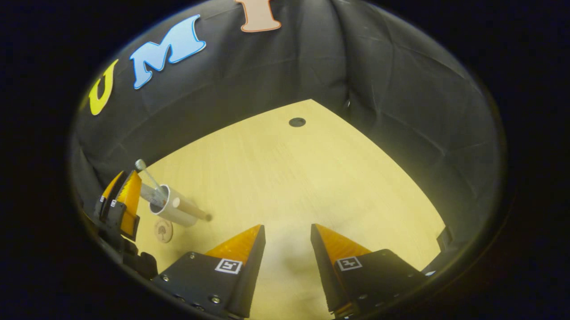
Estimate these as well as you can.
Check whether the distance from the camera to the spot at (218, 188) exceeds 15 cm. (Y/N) Y
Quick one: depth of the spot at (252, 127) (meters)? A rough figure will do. Maybe 0.50 m.
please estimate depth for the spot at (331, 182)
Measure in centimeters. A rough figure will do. That's 29 cm.
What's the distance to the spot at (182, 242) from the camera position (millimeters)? Close to 222 mm.
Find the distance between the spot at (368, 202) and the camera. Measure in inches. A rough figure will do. Around 9 in.
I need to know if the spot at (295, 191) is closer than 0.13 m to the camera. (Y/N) N
